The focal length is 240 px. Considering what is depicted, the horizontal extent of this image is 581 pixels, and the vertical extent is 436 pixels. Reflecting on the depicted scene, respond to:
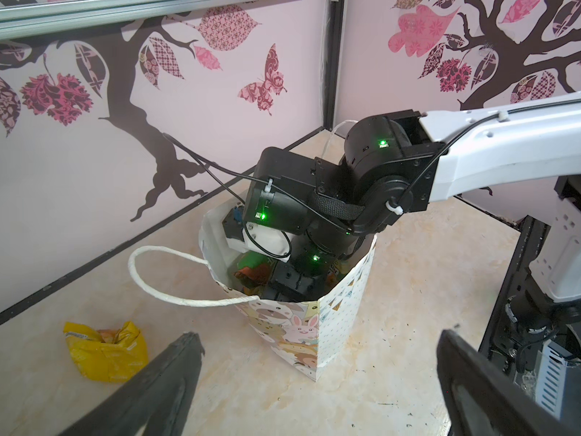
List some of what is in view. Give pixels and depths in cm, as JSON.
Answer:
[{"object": "upright paper bag", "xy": [344, 302], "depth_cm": 28.8}]

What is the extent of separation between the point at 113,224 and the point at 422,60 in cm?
89.5

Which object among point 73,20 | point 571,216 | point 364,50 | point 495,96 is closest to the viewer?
point 571,216

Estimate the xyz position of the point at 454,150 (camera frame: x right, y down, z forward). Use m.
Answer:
(0.125, -0.048, 0.172)

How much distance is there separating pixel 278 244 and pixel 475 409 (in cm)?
24.7

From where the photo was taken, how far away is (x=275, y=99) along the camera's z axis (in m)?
0.788

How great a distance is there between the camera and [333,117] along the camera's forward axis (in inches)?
38.33

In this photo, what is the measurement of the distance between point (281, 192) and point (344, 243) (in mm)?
86

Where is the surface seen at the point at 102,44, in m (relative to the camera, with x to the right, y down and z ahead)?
(-0.331, -0.289, 0.458)

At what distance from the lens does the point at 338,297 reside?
0.874ft

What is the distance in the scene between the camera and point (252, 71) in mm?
687

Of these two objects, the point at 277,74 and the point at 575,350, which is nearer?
the point at 575,350

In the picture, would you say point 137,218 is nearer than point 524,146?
No

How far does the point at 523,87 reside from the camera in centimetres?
49.7

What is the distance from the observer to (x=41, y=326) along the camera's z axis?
0.526 m

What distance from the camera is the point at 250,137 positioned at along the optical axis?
31.15 inches

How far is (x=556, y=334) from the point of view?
430mm

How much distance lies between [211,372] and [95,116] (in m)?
0.501
